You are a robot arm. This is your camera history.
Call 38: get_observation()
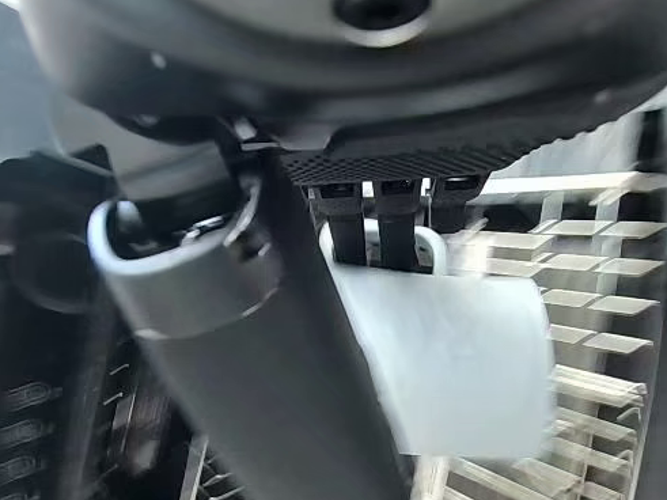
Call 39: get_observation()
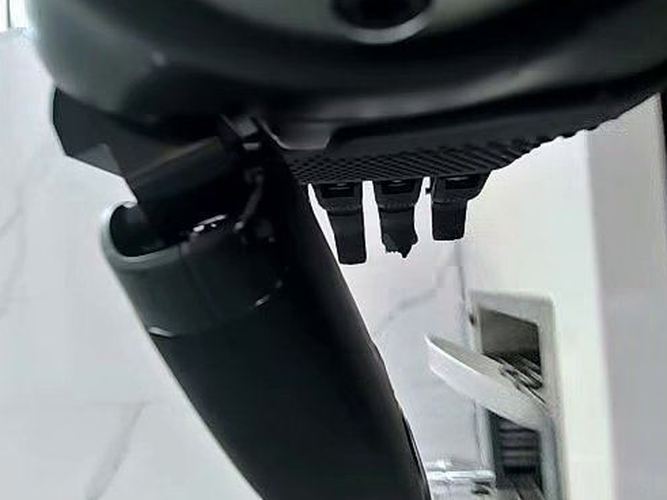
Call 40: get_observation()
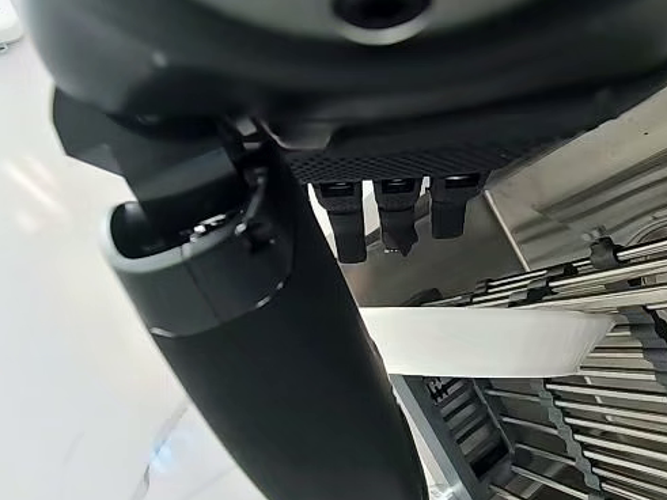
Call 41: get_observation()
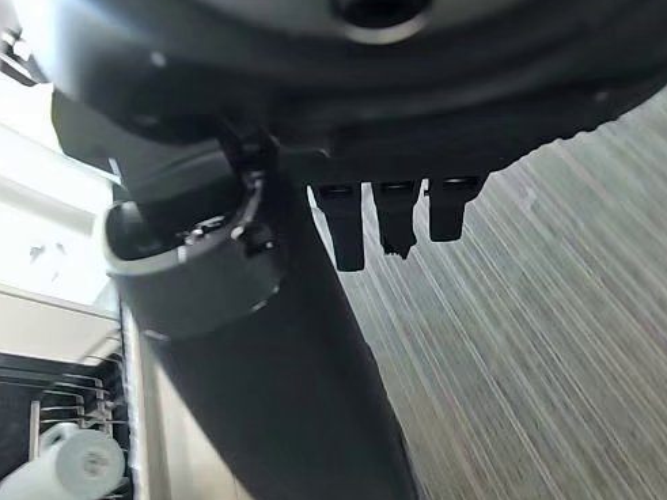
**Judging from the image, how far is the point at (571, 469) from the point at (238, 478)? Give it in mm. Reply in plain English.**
Straight line: 657 millimetres.

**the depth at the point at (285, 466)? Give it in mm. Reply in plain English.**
I'd estimate 79 millimetres.

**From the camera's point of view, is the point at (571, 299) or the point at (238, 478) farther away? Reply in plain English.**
The point at (571, 299) is further.

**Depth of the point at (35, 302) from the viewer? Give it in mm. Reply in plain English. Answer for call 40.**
It's 414 millimetres away.

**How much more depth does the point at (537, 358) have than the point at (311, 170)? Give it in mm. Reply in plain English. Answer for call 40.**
I'd say 72 millimetres.

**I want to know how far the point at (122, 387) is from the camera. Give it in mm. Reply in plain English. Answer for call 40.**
Around 417 millimetres.

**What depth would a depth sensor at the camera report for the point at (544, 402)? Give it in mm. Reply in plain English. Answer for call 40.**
It's roughly 309 millimetres from the lens.

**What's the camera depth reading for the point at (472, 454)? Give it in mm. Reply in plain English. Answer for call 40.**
The point at (472, 454) sits about 362 millimetres away.

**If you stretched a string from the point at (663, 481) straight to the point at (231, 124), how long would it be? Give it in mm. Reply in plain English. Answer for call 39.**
About 257 millimetres.

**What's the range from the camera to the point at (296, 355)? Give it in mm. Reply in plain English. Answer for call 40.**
62 millimetres, roughly.

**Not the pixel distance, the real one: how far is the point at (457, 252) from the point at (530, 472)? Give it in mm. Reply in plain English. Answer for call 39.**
Straight line: 344 millimetres.

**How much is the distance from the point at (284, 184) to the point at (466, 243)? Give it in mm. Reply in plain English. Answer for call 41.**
That's roughly 770 millimetres.

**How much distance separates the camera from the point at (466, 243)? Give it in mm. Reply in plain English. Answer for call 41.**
Maybe 788 millimetres.

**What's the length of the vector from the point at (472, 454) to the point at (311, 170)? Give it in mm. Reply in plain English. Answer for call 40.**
Approximately 363 millimetres.

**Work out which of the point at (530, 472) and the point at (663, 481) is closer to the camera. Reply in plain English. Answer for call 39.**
It's the point at (663, 481).

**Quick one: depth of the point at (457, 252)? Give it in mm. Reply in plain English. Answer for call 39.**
Roughly 695 millimetres from the viewpoint.

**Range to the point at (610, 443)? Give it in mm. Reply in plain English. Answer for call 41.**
That's 550 millimetres.

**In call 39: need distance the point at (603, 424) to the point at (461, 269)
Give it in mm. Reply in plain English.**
Around 502 millimetres, point to point.

